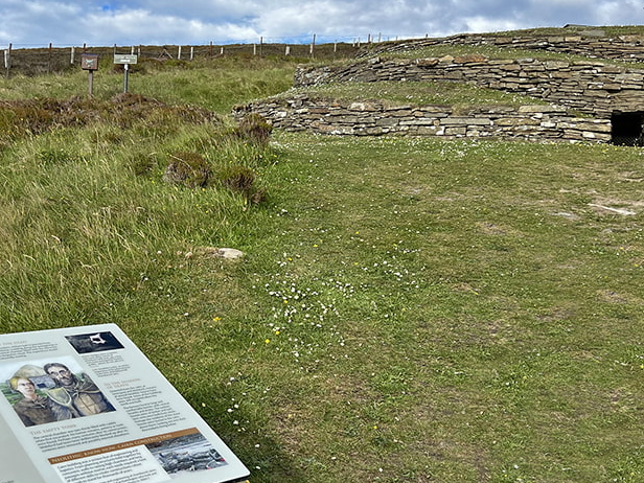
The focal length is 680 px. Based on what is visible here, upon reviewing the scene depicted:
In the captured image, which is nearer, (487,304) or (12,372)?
(12,372)

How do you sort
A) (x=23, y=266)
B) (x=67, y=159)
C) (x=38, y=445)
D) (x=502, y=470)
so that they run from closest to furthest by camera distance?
(x=38, y=445)
(x=502, y=470)
(x=23, y=266)
(x=67, y=159)

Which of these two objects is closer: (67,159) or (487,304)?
(487,304)

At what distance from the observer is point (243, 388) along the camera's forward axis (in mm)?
4400

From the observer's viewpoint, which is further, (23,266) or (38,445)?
(23,266)

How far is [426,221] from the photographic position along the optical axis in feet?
25.7

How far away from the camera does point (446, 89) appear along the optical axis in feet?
51.4

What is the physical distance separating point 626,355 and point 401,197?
4.33m

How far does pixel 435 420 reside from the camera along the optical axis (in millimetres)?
4146

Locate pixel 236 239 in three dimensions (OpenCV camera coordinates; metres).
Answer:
(-0.88, -0.02, 6.87)

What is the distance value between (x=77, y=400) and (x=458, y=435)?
7.45 ft

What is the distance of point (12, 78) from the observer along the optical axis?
2411 centimetres

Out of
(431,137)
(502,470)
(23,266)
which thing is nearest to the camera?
(502,470)

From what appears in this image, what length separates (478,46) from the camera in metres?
19.6

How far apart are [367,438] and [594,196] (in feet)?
19.6

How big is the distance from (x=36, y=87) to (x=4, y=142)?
42.9 ft

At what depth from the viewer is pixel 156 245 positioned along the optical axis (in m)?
6.37

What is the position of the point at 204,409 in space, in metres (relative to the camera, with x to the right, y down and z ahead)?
(-0.74, 1.05, 4.15)

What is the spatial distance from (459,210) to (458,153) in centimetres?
345

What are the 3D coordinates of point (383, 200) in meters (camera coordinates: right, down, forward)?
(0.76, -0.52, 8.68)

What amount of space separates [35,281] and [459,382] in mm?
3458

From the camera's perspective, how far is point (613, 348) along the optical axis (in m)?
4.97

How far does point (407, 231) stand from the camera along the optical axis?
746 centimetres
